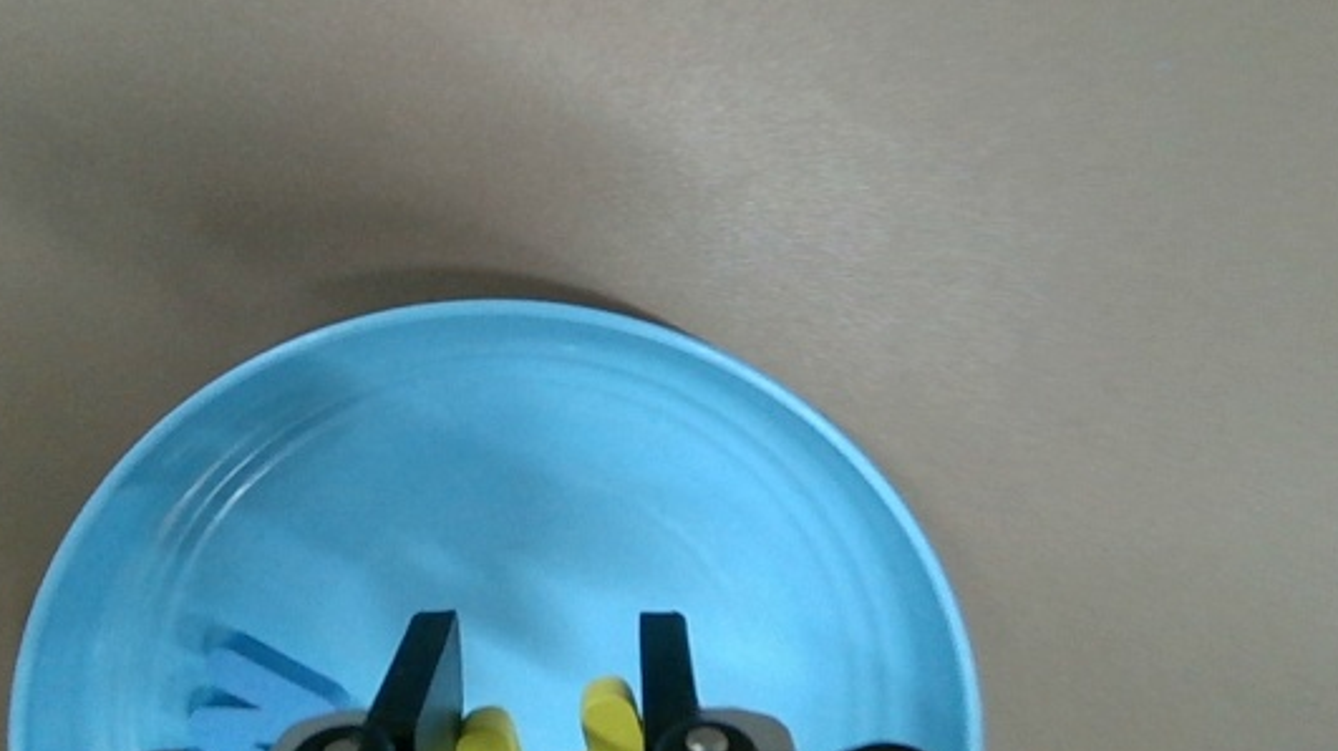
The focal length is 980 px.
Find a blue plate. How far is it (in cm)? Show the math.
Position in the image: (548, 472)
Opposite edges: (50, 567), (919, 533)
Span in pixels = √((919 − 50)² + (567 − 533)²) = 870 px
True span ≈ 16.9 cm
Depth = focal length × true span ÷ span in pixels = 980 × 16.9 ÷ 870 = 19.0 cm
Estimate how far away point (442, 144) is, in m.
0.203
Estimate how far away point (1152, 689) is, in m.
0.226
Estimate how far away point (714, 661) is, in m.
0.217
